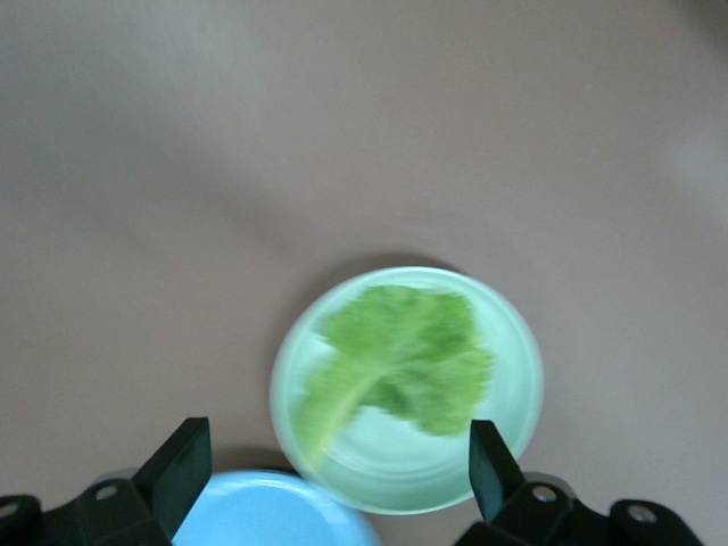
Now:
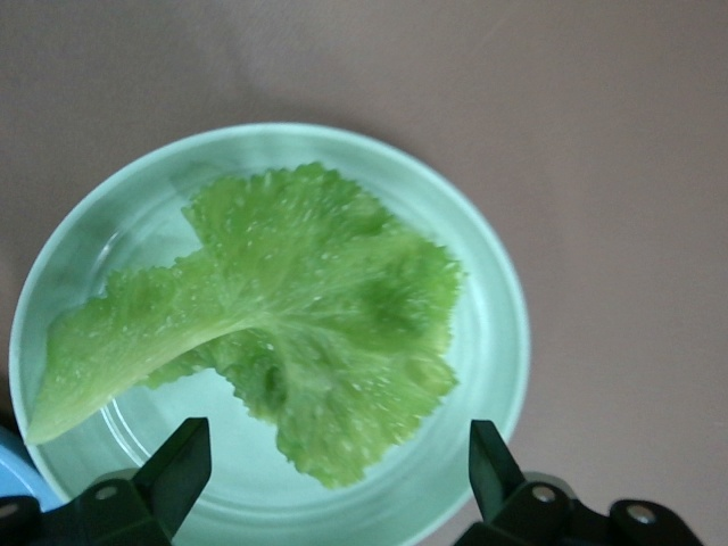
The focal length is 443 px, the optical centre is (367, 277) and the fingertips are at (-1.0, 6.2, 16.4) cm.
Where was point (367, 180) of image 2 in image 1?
[400, 280]
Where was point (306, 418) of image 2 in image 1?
[425, 409]
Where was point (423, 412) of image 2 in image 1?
[483, 380]
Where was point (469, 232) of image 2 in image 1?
[458, 281]
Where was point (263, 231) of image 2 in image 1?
[361, 330]
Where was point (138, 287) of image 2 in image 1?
[320, 383]
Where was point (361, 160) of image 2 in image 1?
[390, 276]
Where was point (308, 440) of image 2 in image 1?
[432, 419]
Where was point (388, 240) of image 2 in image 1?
[422, 303]
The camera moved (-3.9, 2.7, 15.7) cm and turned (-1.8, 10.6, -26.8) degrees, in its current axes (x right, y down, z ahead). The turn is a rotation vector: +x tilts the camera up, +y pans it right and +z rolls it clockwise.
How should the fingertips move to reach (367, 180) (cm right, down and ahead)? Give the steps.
Same point in image 1: (400, 280)
Lens distortion: small
With the camera's turn undone = (400, 280) rotated by (1.8, -10.6, 26.8) degrees = (319, 262)
Shift in y = 262 - 180 = 82 px
Pixels from centre = 262 - 277 = -15 px
Depth = (focal length * move down - pixels from centre * move ahead) / shift = (443 * 2.7 - (-15) * 15.7) / 82 = (1196.1 - (-235.5)) / 82 = 1431.6 / 82 = 17.5 cm
Right of the camera = (x - centre x) * depth / focal length = (367 - 367) * 17.5 / 443 = 0.0 cm
Down from the camera = (y - centre y) * depth / focal length = (180 - 277) * 17.5 / 443 = -3.8 cm
From the fingertips = (right, down, depth) - fingertips = (0.0, -3.8, 17.5) - (-1.0, 6.2, 16.4) = (1.0, -10.0, 1.1) cm
Would closing now pinch that exact spot? no
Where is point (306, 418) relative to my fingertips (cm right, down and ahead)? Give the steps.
Same point in image 1: (425, 409)
Lens distortion: small
With the camera's turn undone = (425, 409) rotated by (1.8, -10.6, 26.8) degrees = (283, 388)
Shift in y = 388 - 418 = -30 px
Pixels from centre = 388 - 277 = 111 px
Depth = (focal length * move down - pixels from centre * move ahead) / shift = (443 * 2.7 - 111 * 15.7) / (-30) = (1196.1 - 1742.7) / (-30) = -546.6 / (-30) = 18.2 cm
Right of the camera = (x - centre x) * depth / focal length = (306 - 367) * 18.2 / 443 = -2.5 cm
Down from the camera = (y - centre y) * depth / focal length = (418 - 277) * 18.2 / 443 = 5.8 cm
From the fingertips = (right, down, depth) - fingertips = (-2.5, 5.8, 18.2) - (-1.0, 6.2, 16.4) = (-1.5, -0.4, 1.8) cm
Would closing now pinch that exact spot? no
